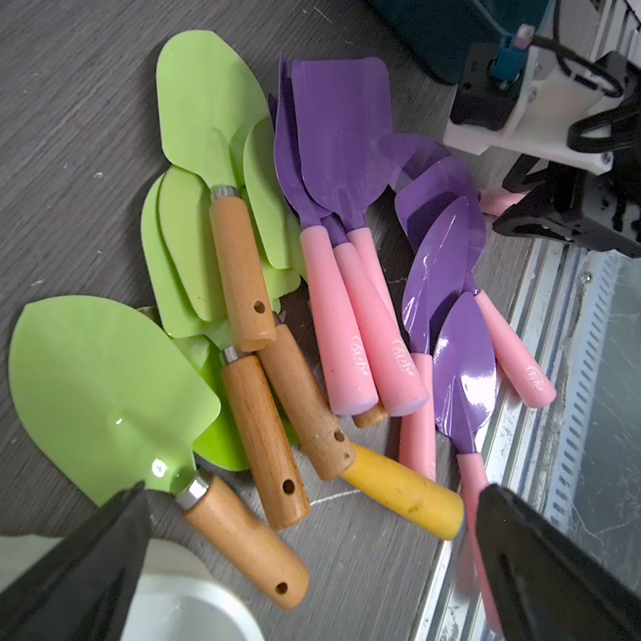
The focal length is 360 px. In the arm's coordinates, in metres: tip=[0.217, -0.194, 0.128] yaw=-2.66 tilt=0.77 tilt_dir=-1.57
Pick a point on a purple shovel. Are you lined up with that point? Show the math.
Purple shovel: pixel (341, 90)
Where the gripper would land if lowered vertically: (228, 450)
Error right in the image: about 0.059 m
Error up in the image: about 0.202 m
Image right, in the arm's axes = (cos(yaw), sin(yaw)) = (cos(-2.66), sin(-2.66)) = (-0.886, -0.463)
Image up, in the arm's axes = (-sin(yaw), cos(yaw)) = (0.463, -0.886)
Move = error right * image right + error up * image up = 0.059 * (-0.886, -0.463) + 0.202 * (0.463, -0.886) = (0.041, -0.206) m
Target = tip + move = (0.217, -0.194) + (0.041, -0.206) = (0.258, -0.400) m
Length of the move = sqrt(0.041^2 + (-0.206)^2) = 0.210 m
Lined up (within 0.02 m)? 0.210 >= 0.02, so no
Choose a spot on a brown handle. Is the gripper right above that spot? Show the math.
Brown handle: pixel (249, 305)
Where the gripper would land if lowered vertically: (228, 450)
Error right in the image: about 0.003 m
Error up in the image: about 0.066 m
Image right, in the arm's axes = (cos(yaw), sin(yaw)) = (cos(-2.66), sin(-2.66)) = (-0.886, -0.463)
Image up, in the arm's axes = (-sin(yaw), cos(yaw)) = (0.463, -0.886)
Move = error right * image right + error up * image up = 0.003 * (-0.886, -0.463) + 0.066 * (0.463, -0.886) = (0.028, -0.060) m
Target = tip + move = (0.217, -0.194) + (0.028, -0.060) = (0.245, -0.254) m
Length of the move = sqrt(0.028^2 + (-0.060)^2) = 0.066 m
Lined up (within 0.02 m)? 0.066 >= 0.02, so no
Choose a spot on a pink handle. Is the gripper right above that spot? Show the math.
Pink handle: pixel (537, 392)
Where the gripper would land if lowered vertically: (228, 450)
Error right in the image: about 0.239 m
Error up in the image: about 0.024 m
Image right, in the arm's axes = (cos(yaw), sin(yaw)) = (cos(-2.66), sin(-2.66)) = (-0.886, -0.463)
Image up, in the arm's axes = (-sin(yaw), cos(yaw)) = (0.463, -0.886)
Move = error right * image right + error up * image up = 0.239 * (-0.886, -0.463) + 0.024 * (0.463, -0.886) = (-0.201, -0.132) m
Target = tip + move = (0.217, -0.194) + (-0.201, -0.132) = (0.016, -0.326) m
Length of the move = sqrt((-0.201)^2 + (-0.132)^2) = 0.240 m
Lined up (within 0.02 m)? 0.240 >= 0.02, so no
